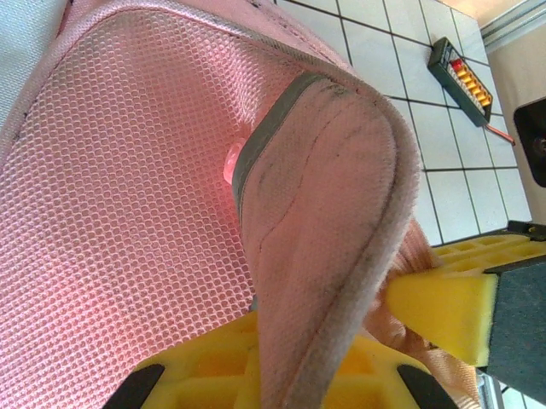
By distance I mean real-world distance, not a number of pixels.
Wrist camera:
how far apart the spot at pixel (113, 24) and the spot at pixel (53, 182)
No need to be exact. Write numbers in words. eight centimetres
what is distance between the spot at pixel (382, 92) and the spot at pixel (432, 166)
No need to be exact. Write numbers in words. twelve centimetres
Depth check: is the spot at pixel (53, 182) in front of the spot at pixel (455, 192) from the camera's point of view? yes
